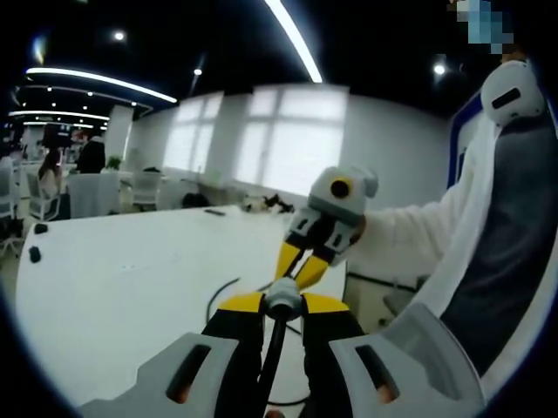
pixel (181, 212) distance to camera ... 1.20m.
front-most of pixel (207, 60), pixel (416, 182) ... Pixel (416, 182).
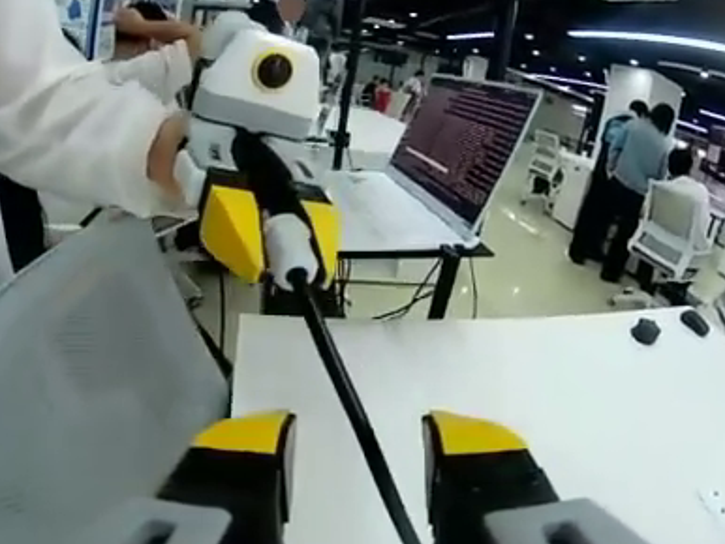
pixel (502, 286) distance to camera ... 2.56m.
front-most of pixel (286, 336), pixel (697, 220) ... Pixel (286, 336).
